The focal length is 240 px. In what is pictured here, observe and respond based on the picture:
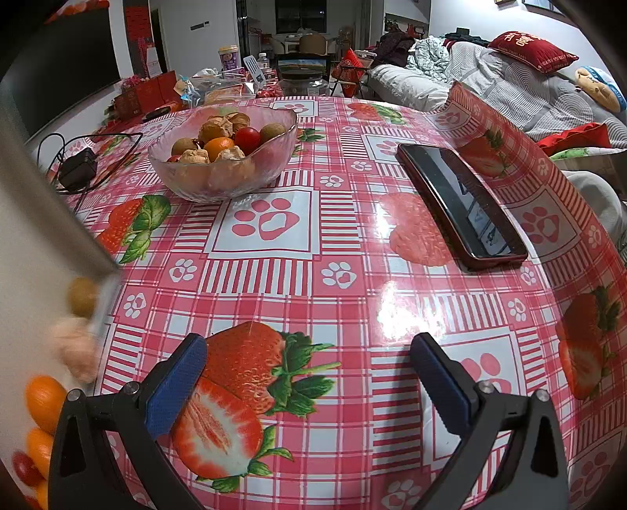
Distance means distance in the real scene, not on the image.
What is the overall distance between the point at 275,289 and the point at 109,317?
11.5 cm

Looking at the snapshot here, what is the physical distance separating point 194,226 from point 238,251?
4.5 centimetres

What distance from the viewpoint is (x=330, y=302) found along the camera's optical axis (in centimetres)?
13.0

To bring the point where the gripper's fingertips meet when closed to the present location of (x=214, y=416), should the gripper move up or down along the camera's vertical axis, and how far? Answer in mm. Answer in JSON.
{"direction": "down", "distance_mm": 36}

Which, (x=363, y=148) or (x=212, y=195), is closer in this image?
(x=212, y=195)

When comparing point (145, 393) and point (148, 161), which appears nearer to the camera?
point (145, 393)

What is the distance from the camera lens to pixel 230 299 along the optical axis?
0.424 feet

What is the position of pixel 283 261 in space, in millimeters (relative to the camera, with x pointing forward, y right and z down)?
(145, -16, -4)

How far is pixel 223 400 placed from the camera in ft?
0.32

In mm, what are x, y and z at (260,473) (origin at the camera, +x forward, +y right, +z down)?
(78, -22, 92)

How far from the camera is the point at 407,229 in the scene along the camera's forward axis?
0.16m

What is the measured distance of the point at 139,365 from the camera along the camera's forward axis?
0.333 feet

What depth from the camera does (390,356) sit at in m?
0.11

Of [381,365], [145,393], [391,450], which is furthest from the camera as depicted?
[381,365]

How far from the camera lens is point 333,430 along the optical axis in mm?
92

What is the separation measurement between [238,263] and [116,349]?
0.10m

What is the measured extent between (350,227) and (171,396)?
5.60 inches

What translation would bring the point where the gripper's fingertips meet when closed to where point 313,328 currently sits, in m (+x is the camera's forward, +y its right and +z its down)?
(-0.009, 0.002, -0.003)

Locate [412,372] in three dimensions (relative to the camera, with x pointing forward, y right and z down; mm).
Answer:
(107, 52, 53)

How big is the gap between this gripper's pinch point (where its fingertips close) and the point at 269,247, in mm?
57

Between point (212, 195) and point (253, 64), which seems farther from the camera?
point (253, 64)

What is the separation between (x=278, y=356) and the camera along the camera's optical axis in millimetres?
112

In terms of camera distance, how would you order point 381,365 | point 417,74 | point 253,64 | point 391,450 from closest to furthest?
point 391,450
point 381,365
point 253,64
point 417,74

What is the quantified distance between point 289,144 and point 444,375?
16.5 centimetres

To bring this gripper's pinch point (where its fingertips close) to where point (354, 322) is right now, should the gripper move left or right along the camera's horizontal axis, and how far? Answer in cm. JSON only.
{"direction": "right", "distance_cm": 2.4}

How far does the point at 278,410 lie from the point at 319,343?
0.128 feet

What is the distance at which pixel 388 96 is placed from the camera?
141.7 centimetres
